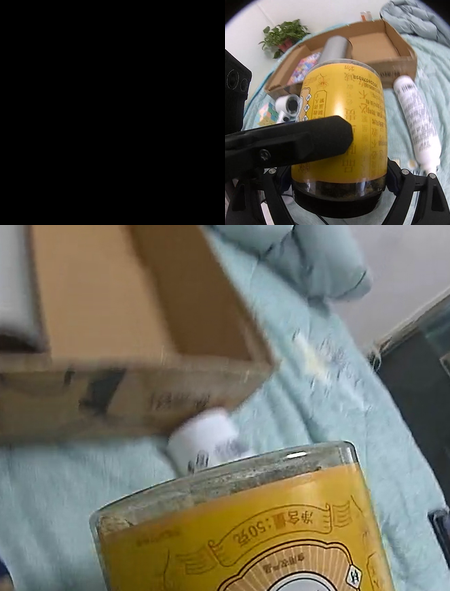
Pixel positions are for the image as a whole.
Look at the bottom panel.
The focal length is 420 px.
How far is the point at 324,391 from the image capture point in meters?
0.48

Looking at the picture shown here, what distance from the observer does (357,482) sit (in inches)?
3.97

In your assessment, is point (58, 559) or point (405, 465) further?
point (405, 465)

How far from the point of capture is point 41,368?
6.40 inches

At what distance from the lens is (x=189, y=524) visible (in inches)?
3.47

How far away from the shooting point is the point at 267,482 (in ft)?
0.30

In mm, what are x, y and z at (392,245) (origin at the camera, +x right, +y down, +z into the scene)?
(720, -761, 1684)

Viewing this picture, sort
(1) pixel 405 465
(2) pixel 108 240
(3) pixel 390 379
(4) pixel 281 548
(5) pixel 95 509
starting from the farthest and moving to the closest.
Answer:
1. (3) pixel 390 379
2. (1) pixel 405 465
3. (2) pixel 108 240
4. (5) pixel 95 509
5. (4) pixel 281 548

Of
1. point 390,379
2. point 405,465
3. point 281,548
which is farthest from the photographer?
point 390,379

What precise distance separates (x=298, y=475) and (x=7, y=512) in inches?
6.17

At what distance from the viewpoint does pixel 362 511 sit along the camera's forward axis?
99mm

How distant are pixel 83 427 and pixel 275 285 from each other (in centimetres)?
44.7

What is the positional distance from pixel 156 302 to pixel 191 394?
5.71 inches

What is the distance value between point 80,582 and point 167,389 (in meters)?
0.11

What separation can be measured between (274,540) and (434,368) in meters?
2.63

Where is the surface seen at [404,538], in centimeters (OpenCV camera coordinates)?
(18.7, 13.1, 39.1)

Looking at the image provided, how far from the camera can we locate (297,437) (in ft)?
1.23

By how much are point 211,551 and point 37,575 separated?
0.428 ft

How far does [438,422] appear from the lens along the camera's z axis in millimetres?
2341

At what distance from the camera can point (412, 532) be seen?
426 millimetres

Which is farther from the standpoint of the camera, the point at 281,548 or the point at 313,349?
the point at 313,349

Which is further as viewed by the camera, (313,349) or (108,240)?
(313,349)

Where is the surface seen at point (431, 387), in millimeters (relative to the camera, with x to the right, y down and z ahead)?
(1265, -167, 2380)
